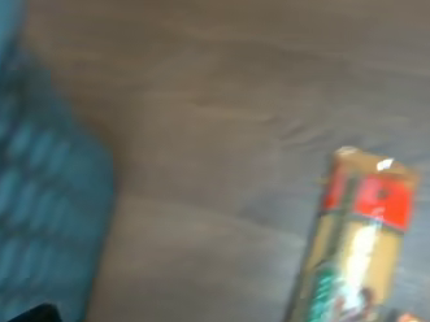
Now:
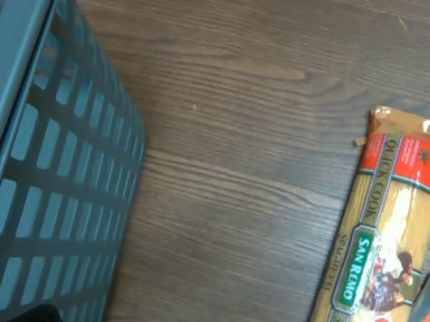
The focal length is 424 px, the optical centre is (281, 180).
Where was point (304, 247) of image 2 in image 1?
[269, 285]
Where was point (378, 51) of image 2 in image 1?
[340, 94]
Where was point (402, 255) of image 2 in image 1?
[364, 291]
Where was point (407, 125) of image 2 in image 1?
[367, 164]
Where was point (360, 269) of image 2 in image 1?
[323, 306]
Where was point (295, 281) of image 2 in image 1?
[260, 319]
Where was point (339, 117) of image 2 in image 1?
[303, 158]
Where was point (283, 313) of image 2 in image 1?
out of view
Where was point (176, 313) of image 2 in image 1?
out of view
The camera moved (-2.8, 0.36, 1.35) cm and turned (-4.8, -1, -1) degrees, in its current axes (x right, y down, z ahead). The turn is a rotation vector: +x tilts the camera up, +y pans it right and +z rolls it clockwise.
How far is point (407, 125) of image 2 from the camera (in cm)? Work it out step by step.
Match in image 1: (367, 164)
Lens distortion: small
Without the rotation = (367, 164) rotated by (4.8, 1, 1) degrees = (376, 130)
Parallax in x = 376 − 407 = -31 px
Pixels from centre = 376 − 281 = 95 px
Depth = (focal length × move right − pixels from centre × move ahead) / parallax = (424 × (-2.8) − 95 × 1.35) / (-31) = (-1187.2 − 128.25) / (-31) = -1315.45 / (-31) = 42.4 cm
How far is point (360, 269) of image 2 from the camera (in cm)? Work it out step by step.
Match in image 1: (323, 306)
Lens distortion: small
Without the rotation = (323, 306) rotated by (4.8, 1, 1) degrees = (328, 269)
Parallax in x = 328 − 360 = -32 px
Pixels from centre = 328 − 281 = 47 px
Depth = (focal length × move right − pixels from centre × move ahead) / parallax = (424 × (-2.8) − 47 × 1.35) / (-32) = (-1187.2 − 63.45) / (-32) = -1250.65 / (-32) = 39.1 cm
